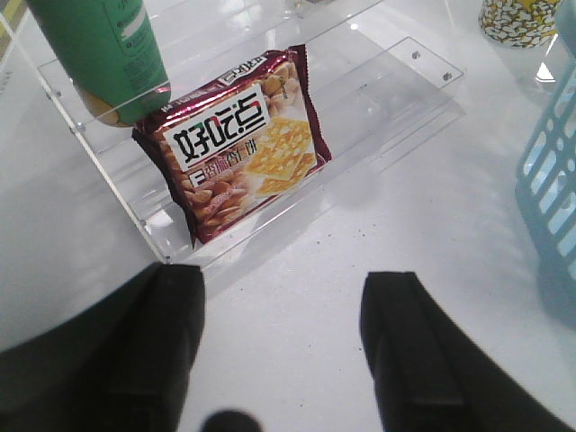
shallower of the point at (44, 307) and the point at (154, 53):
the point at (154, 53)
the point at (145, 22)-to-point at (365, 168) depth gap:
14 centimetres
depth reading for the point at (120, 80):
30 centimetres
the point at (387, 363) camera depth:
9 centimetres
depth of the point at (373, 343):
10 centimetres
Euclidean distance the point at (120, 80) to the point at (373, 343):
26 centimetres
